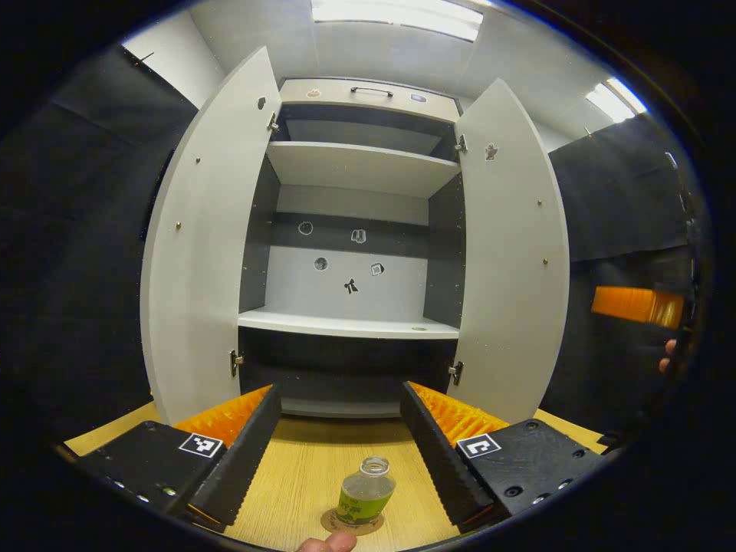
Need the camera-distance difference: the spot at pixel (356, 384) minus the cabinet shelves @ (349, 326). about 10.9 centimetres
hey which is further back, the spot at pixel (274, 271) or the spot at pixel (287, 379) the spot at pixel (274, 271)
If you measured from the camera, would the spot at pixel (314, 324) or the spot at pixel (334, 218) be closer? the spot at pixel (314, 324)
Guess how far the spot at pixel (386, 284) is from the lens. about 70.7 centimetres
Depth to the spot at pixel (432, 206), please. about 69.6 centimetres
Estimate, in the real 3D scene, the distance from the cabinet shelves @ (349, 326) to the spot at pixel (432, 206). about 48.2 centimetres
